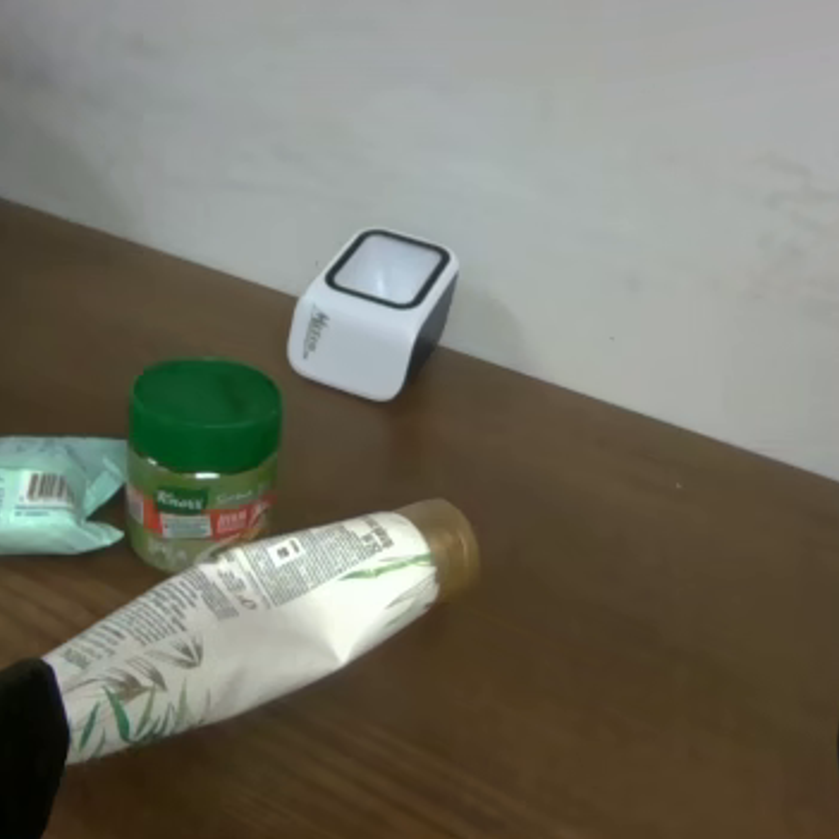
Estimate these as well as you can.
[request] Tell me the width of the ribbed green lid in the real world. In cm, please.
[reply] Around 6.1 cm
